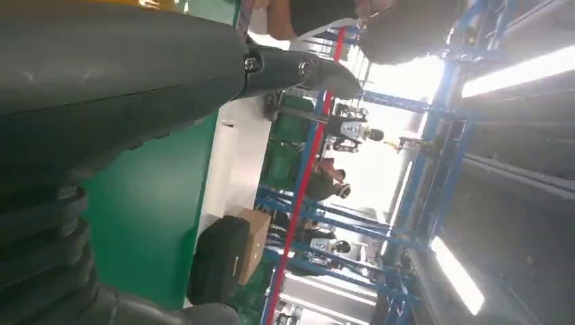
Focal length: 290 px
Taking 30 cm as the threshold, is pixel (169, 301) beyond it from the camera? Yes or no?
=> Yes.
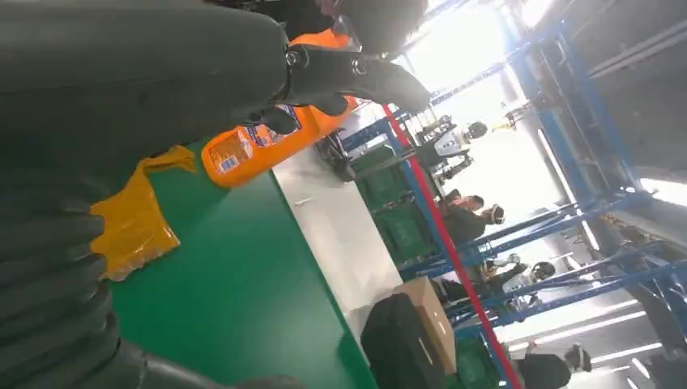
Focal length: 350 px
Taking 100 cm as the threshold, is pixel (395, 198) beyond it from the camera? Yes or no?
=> Yes.
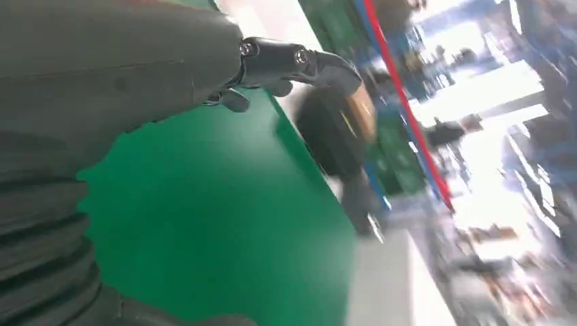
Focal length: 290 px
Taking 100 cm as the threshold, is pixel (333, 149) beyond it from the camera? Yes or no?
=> No.
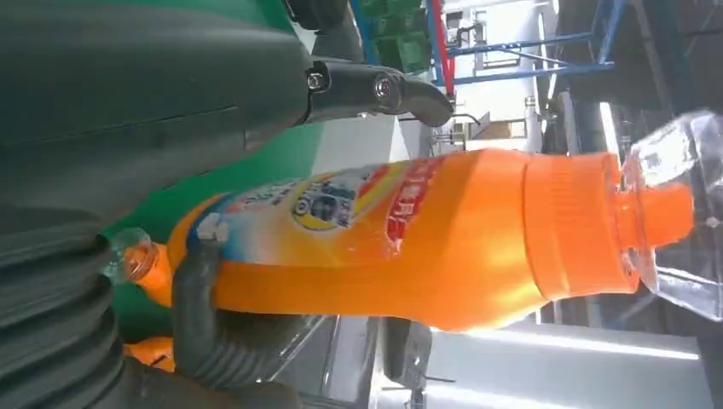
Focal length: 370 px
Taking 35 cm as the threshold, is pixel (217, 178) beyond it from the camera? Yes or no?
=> Yes.
